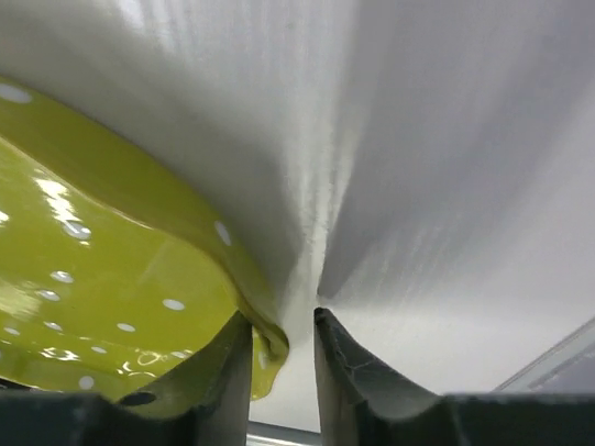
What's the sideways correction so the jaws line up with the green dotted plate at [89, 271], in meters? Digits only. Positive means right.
-0.062

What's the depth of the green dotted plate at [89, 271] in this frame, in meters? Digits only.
0.137

